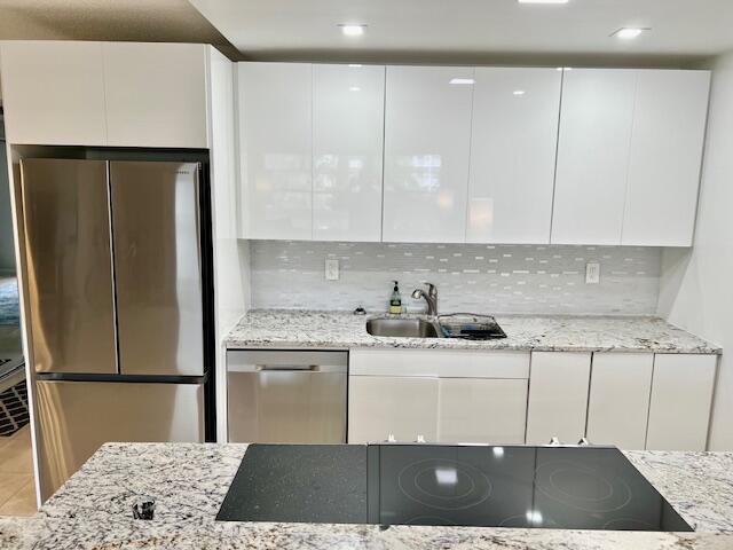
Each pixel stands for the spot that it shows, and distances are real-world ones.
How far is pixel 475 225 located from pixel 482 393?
931mm

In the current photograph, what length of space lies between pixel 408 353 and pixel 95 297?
1.60 metres

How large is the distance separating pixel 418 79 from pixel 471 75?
0.29 metres

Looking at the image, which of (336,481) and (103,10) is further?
(103,10)

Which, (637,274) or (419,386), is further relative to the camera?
(637,274)

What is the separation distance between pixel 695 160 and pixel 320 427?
2521 millimetres

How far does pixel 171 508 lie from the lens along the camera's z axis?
1104mm

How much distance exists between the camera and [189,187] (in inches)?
91.7

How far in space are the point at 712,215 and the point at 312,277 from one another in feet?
7.53

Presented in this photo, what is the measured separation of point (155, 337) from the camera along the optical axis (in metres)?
2.43

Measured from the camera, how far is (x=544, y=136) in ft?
8.77

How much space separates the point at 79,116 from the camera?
92.3 inches

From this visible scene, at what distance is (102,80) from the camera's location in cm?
231

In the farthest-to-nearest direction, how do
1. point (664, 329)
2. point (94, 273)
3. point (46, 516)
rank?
point (664, 329)
point (94, 273)
point (46, 516)

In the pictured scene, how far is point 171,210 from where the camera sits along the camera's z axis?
2344mm

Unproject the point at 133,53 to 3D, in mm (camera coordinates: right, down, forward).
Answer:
(-1104, -1050, 2301)

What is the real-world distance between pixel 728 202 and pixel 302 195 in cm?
223

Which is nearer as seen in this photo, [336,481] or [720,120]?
[336,481]

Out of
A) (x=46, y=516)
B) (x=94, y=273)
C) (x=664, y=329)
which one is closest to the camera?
(x=46, y=516)

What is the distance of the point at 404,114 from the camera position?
8.73ft

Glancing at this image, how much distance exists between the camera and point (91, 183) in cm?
233

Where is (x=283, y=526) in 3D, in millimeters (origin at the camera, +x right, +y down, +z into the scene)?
(-175, 531, 1025)

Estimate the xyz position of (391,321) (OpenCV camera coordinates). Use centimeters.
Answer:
(15, 29, 304)
